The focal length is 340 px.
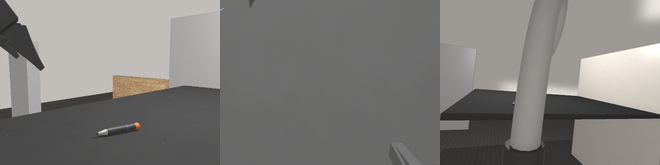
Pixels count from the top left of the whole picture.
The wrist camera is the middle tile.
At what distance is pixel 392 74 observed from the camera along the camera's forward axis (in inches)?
12.89

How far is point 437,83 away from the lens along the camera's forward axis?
0.325 metres

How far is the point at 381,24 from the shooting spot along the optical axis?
0.340 metres

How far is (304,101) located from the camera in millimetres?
321

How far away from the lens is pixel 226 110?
318 millimetres

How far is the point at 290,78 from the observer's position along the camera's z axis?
0.327 metres

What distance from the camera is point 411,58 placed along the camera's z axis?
33.1cm

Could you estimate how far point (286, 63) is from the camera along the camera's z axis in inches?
13.01

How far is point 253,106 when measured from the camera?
1.048 ft
